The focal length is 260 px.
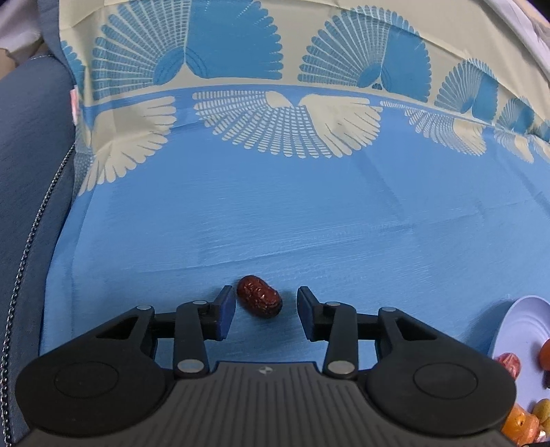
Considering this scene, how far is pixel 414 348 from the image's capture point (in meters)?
0.061

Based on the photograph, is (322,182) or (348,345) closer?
(348,345)

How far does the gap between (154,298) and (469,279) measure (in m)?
0.288

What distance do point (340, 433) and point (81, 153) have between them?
1.188 ft

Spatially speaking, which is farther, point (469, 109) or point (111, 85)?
point (469, 109)

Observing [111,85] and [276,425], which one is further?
[111,85]

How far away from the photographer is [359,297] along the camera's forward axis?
18.7 centimetres

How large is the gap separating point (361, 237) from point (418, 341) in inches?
6.41

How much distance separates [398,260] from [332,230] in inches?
2.65

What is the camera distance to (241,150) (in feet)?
0.934

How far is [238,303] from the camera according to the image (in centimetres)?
17.7

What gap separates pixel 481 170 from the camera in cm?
30.3

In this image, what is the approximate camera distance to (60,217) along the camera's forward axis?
21.1cm

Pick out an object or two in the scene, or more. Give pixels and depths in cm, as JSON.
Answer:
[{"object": "date", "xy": [259, 300], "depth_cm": 16.7}]

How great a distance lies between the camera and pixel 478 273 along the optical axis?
0.647ft

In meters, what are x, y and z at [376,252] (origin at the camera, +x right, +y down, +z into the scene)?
(0.096, 0.020, 0.211)

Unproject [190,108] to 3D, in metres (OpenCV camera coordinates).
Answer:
(-0.106, -0.168, 0.315)

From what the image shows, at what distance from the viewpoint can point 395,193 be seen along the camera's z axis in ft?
0.838
